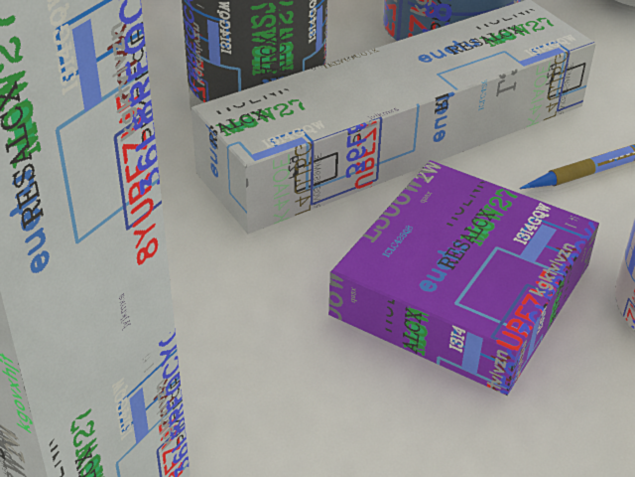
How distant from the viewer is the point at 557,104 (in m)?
0.523

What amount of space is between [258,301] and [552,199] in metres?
0.147

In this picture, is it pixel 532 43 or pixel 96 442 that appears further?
pixel 532 43

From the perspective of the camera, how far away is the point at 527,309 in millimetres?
392

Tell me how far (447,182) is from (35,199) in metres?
0.241

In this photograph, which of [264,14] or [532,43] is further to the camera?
[532,43]

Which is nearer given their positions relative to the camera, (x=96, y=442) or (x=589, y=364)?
(x=96, y=442)

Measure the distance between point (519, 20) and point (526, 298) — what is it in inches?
7.26

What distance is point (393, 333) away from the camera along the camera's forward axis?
40.7 centimetres

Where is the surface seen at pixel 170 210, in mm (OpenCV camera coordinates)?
(-65, -13, 470)

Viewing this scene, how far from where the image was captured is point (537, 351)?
16.16 inches

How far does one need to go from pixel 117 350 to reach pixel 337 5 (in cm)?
36.2

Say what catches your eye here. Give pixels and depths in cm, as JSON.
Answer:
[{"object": "box", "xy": [463, 273], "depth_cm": 40.6}]

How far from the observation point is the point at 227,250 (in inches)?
17.74

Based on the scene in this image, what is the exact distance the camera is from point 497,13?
530 millimetres

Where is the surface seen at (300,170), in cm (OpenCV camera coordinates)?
(-0.7, -2.9, 45.2)

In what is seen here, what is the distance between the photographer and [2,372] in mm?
267

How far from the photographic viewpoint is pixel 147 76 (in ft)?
0.841
